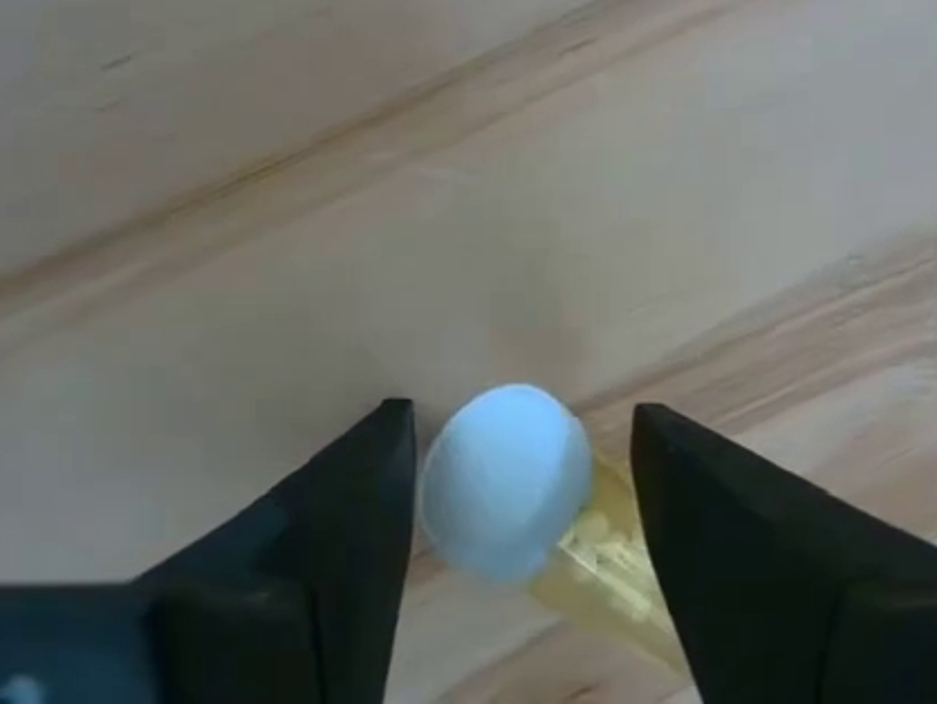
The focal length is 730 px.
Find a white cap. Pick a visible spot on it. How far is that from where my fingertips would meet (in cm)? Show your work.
Where the fingertips would meet: at (526, 434), depth ≈ 11.0 cm
White cap: at (505, 487), depth ≈ 10.8 cm
Ahead = object depth - fingertip depth = 10.8 - 11.0 = -0.2 cm
Right of the fingertips ≈ -0.3 cm
Down from the fingertips ≈ 0.8 cm
Straight-line distance = √(ahead² + right² + down²) = √((-0.2)² + (-0.3)² + 0.8²) = 0.9 cm
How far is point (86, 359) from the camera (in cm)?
8.7
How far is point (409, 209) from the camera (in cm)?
9.2
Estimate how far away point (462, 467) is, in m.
0.108
